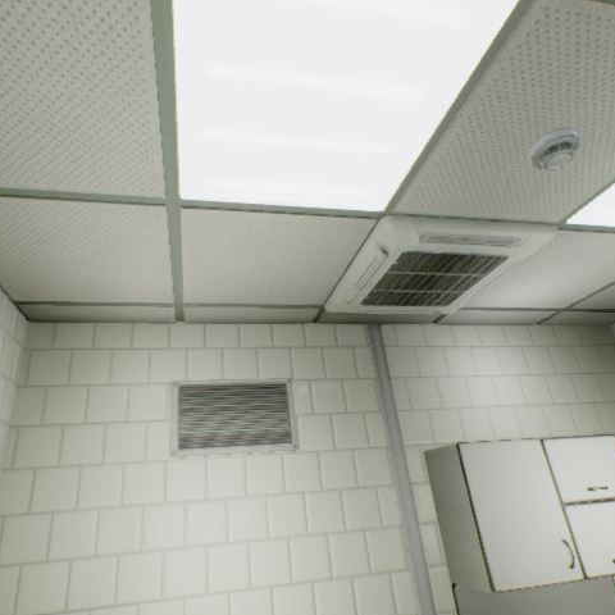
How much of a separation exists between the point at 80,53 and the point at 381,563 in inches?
116

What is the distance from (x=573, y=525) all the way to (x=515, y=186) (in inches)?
80.9

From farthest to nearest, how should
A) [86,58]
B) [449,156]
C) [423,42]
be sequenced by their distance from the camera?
[449,156], [423,42], [86,58]

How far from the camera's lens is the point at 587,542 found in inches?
99.3

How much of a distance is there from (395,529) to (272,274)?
1.83m

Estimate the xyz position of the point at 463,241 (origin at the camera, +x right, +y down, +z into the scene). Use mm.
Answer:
(800, -336, 2233)

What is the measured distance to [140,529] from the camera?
7.45ft

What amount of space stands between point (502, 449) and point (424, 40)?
2338 millimetres

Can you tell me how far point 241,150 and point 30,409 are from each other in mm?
2086

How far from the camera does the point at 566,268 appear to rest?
9.21 feet

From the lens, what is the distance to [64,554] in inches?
83.5

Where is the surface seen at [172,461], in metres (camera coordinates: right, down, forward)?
(-0.86, 0.98, 2.48)

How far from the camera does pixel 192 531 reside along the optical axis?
7.68 feet

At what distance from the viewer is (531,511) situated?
2517 mm

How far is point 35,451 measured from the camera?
2.30 m

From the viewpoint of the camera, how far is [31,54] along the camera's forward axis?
1.16m

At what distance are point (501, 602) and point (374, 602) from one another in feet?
2.81

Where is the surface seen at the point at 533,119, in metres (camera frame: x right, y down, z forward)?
(0.84, -0.70, 1.65)

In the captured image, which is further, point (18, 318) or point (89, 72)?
point (18, 318)

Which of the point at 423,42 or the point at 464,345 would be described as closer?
the point at 423,42

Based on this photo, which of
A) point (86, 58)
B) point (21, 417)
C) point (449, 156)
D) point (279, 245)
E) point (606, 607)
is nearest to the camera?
point (86, 58)

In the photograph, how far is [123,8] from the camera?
3.60 ft
